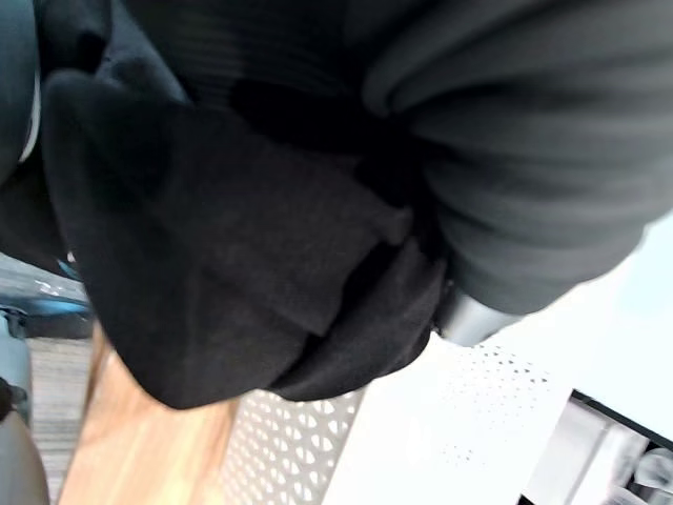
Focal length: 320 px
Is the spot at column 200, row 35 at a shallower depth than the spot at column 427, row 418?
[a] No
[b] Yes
b
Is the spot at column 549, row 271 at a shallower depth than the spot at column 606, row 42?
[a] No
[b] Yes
a
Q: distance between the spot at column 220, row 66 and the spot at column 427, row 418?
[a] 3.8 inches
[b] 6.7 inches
b
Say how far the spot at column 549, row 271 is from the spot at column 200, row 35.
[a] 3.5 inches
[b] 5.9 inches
a
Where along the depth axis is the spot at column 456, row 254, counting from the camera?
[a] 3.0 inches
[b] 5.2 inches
a
